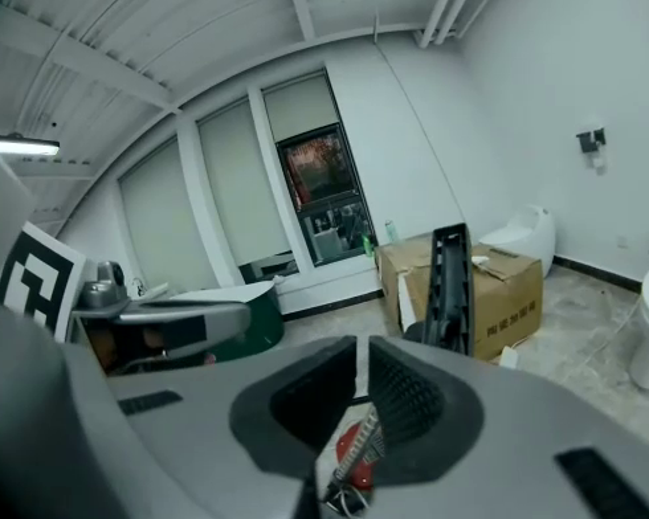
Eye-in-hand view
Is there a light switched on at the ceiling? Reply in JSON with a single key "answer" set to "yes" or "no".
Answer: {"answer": "yes"}
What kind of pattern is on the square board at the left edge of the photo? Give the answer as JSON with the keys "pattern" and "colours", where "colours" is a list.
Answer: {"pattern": "blocky, pixel-like marker pattern", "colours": ["black", "white"]}
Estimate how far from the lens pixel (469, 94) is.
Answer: 1.27m
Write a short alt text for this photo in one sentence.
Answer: A wide-angle view from a gripper in a white-walled room with tall windows, a cardboard box on the floor and a black-and-white marker board at the left.
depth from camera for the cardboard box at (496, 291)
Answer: 0.71m
